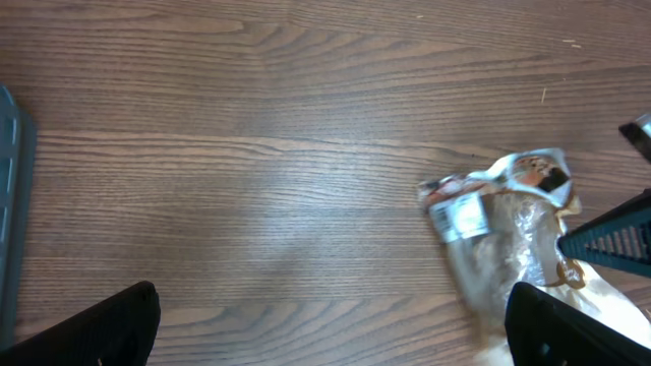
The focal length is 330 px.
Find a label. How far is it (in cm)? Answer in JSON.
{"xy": [458, 214], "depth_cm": 34.4}
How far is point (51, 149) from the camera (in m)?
0.294
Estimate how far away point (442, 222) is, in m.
0.349
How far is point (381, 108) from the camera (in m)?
0.360
